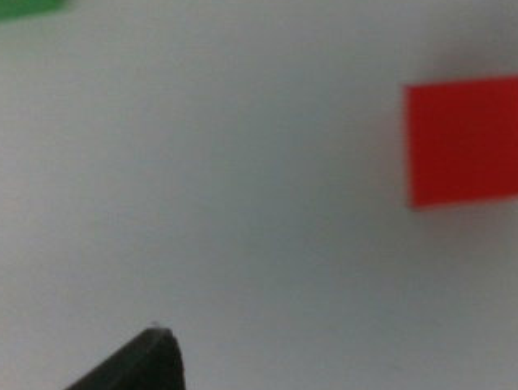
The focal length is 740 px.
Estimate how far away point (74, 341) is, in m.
0.35
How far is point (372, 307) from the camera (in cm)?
34.6
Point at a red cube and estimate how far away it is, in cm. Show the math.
Pixel: (468, 126)
Endpoints: (464, 83), (472, 202)
Size in the image = √((472 − 464)² + (202 − 83)²) = 119 px
True size ≈ 4.8 cm
Depth = focal length × true size ÷ size in the image = 740 × 4.8 ÷ 119 = 29.8 cm
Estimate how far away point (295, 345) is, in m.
0.35
